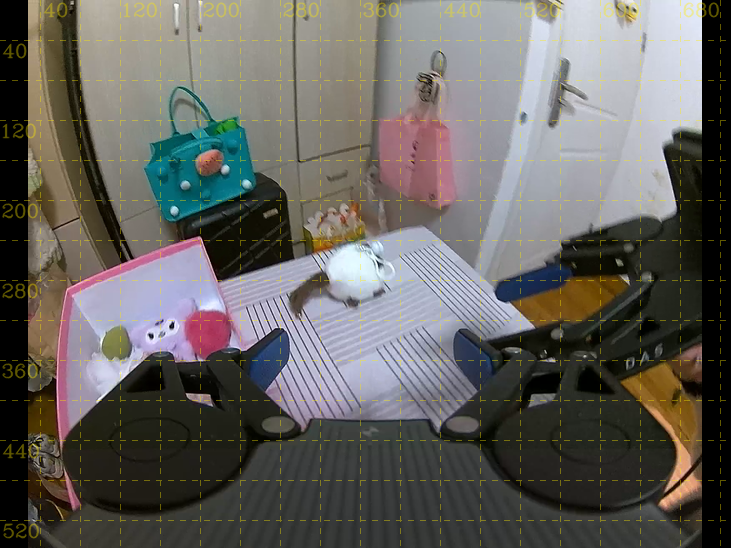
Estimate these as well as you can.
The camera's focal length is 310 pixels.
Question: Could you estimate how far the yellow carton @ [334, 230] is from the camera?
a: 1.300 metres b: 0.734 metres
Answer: a: 1.300 metres

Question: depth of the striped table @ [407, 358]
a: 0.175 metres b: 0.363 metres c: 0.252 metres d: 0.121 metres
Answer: b: 0.363 metres

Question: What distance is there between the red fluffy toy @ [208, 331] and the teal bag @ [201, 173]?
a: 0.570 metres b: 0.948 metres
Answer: a: 0.570 metres

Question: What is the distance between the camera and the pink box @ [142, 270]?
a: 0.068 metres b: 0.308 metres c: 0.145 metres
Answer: b: 0.308 metres

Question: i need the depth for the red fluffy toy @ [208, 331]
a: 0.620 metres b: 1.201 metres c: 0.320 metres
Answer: c: 0.320 metres

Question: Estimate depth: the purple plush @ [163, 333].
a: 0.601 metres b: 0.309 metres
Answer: b: 0.309 metres

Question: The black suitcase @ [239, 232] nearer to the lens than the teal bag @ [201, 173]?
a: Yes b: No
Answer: b: No

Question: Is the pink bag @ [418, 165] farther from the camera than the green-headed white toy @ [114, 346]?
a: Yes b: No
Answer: a: Yes

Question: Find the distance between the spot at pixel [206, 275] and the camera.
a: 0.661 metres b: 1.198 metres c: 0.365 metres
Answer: c: 0.365 metres

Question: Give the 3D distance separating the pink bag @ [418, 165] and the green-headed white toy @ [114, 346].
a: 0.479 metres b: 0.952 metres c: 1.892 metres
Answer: b: 0.952 metres

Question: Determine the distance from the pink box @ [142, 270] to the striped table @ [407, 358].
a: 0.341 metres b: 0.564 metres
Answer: a: 0.341 metres

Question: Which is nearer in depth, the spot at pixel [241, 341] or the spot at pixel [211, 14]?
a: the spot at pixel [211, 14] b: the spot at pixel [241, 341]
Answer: b: the spot at pixel [241, 341]

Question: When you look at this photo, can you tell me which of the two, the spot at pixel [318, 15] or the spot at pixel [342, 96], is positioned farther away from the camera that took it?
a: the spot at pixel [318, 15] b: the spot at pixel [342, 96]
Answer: b: the spot at pixel [342, 96]

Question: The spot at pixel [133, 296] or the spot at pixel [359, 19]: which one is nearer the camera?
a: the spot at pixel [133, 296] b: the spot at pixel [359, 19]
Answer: a: the spot at pixel [133, 296]

